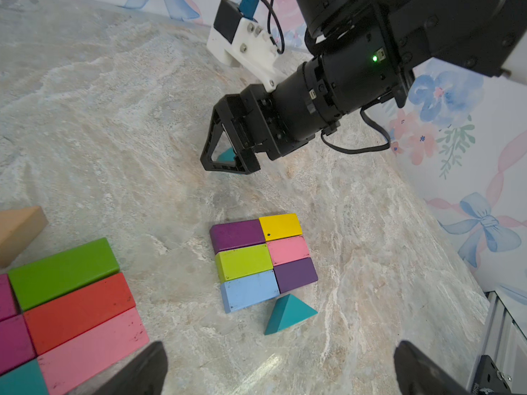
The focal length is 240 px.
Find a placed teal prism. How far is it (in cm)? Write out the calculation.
Location: (288, 313)
Edges: (279, 298), (292, 325)
Size in pixels = √((292 − 279)² + (325 − 298)²) = 30 px
Actual size ≈ 3.1 cm
Depth = focal length × actual size ÷ size in pixels = 240 × 3.1 ÷ 30 = 24.8 cm
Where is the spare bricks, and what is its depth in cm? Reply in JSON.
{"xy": [78, 311], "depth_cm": 17.6}
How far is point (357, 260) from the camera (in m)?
0.379
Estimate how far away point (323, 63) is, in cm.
20.3
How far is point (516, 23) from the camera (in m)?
0.138
